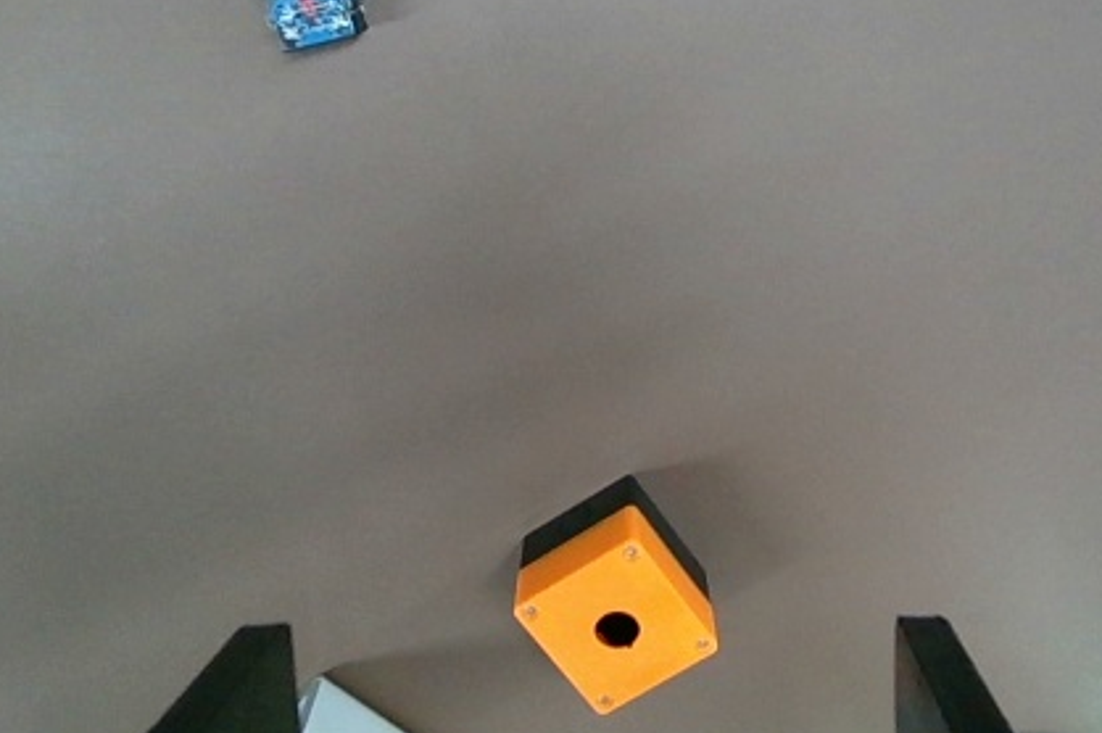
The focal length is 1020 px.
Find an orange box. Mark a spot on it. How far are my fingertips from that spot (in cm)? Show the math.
Where the fingertips would meet: pixel (595, 639), depth ≈ 16.4 cm
Orange box: pixel (612, 591), depth ≈ 48.8 cm
Forward = object depth - fingertip depth = 48.8 - 16.4 = 32.4 cm
Right of the fingertips ≈ -1.3 cm
Down from the fingertips ≈ 9.5 cm
Distance = √(forward² + right² + down²) = √(32.4² + (-1.3)² + 9.5²) = 33.8 cm
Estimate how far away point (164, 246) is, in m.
0.488
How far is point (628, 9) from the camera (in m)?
0.467
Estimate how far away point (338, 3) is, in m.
0.432
